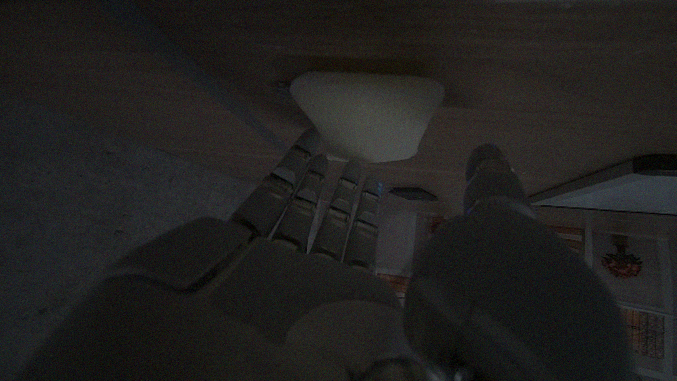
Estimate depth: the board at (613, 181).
Along the camera's viewing axis, the board at (613, 181) is 21.3 cm out.
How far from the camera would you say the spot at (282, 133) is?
The depth of the spot at (282, 133) is 22.3 cm.
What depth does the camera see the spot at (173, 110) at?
Seen from the camera, the spot at (173, 110) lies at a depth of 20.2 cm.
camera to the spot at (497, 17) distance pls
The camera is separated from the spot at (497, 17) by 8.2 cm.
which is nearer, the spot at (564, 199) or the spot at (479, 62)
In this photo, of the spot at (564, 199) and the spot at (479, 62), the one closer to the camera is the spot at (479, 62).
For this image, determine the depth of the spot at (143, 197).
The camera depth at the spot at (143, 197) is 34.5 cm.
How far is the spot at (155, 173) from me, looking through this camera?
The camera is separated from the spot at (155, 173) by 35.9 cm.
